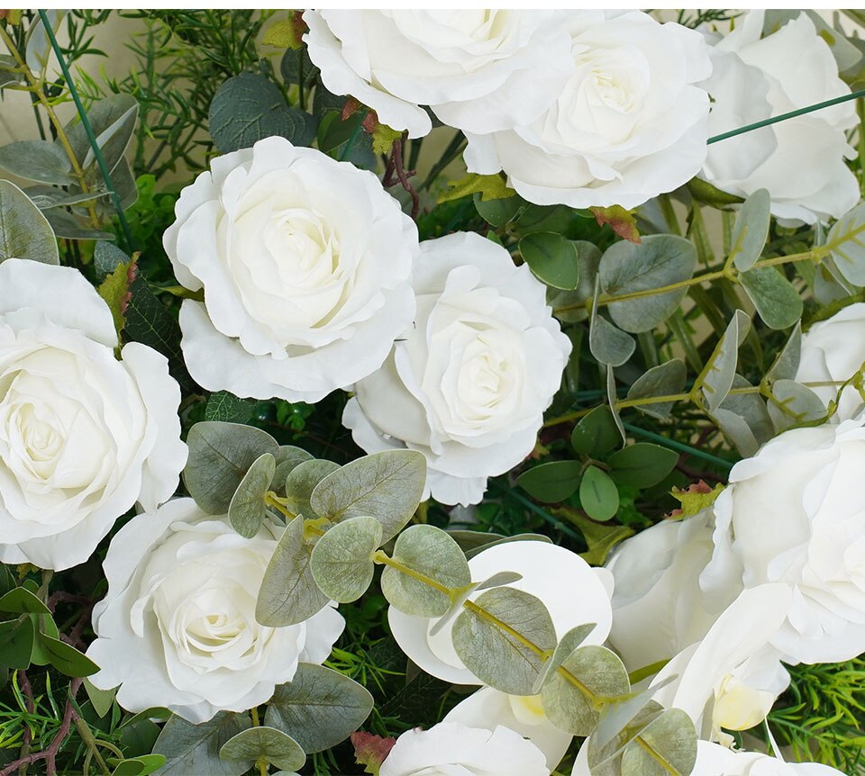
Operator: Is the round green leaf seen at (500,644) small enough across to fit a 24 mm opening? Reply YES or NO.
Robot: NO
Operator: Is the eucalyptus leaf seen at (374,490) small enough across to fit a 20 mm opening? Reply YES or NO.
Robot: NO
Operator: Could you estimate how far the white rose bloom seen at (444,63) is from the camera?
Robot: roughly 486 mm
